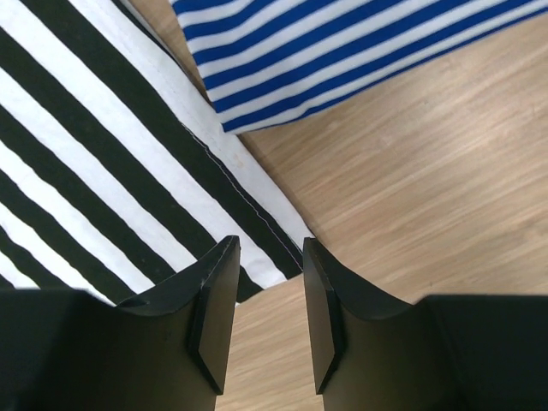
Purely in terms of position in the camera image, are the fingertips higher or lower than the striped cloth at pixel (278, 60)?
lower
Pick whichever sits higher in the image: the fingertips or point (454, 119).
point (454, 119)
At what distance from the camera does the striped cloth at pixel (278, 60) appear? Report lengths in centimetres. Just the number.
13.3
